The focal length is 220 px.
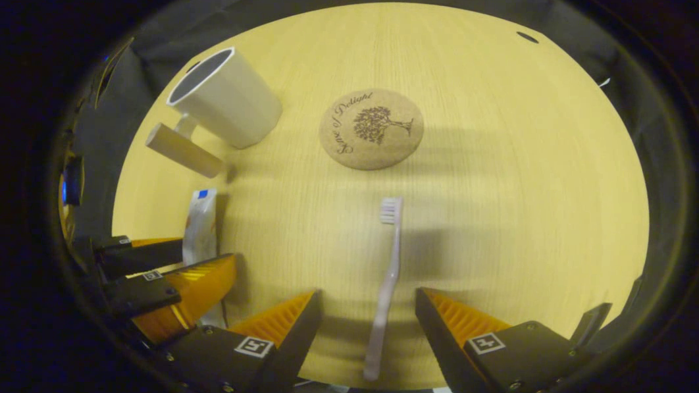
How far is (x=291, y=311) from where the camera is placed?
0.115 metres

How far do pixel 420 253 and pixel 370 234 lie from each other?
4.1 centimetres

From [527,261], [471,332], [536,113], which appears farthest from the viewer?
[536,113]

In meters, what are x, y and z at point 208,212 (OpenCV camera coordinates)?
(-0.136, 0.016, 0.169)

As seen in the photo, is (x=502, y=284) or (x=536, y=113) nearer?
(x=502, y=284)

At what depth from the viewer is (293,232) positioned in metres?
0.172

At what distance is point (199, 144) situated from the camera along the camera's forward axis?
23.8cm

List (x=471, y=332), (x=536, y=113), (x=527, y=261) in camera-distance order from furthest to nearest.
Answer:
(x=536, y=113)
(x=527, y=261)
(x=471, y=332)

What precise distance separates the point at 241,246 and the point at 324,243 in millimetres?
87

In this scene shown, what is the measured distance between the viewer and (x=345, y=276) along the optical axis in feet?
0.505

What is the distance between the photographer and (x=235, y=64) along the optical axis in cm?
11.9

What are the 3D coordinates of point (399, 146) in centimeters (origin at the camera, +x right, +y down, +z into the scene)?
(4.1, -4.7, 16.8)

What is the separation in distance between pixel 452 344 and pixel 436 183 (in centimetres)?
12.9

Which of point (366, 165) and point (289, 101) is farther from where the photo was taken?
point (289, 101)

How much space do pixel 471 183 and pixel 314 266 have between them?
147 millimetres

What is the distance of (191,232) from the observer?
0.165 meters

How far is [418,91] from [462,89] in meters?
0.049

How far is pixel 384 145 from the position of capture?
0.171m

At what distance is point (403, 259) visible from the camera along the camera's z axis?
0.485 feet

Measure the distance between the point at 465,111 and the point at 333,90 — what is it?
0.454 ft

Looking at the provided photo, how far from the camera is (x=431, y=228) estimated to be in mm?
149

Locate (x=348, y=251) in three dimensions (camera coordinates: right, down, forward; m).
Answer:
(-0.001, 0.048, 0.158)

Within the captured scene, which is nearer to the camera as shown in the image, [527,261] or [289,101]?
[527,261]
